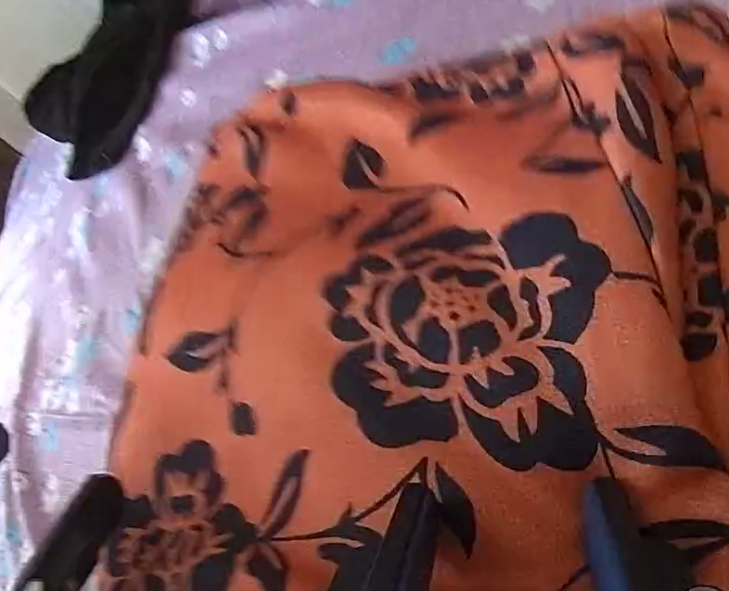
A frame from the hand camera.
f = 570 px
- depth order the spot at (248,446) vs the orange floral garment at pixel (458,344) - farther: The spot at (248,446)
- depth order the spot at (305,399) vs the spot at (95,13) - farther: The spot at (95,13)
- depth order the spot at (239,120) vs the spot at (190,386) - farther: The spot at (239,120)
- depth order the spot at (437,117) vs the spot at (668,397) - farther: The spot at (437,117)
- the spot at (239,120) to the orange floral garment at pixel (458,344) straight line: 154 mm
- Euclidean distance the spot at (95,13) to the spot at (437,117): 1051 mm
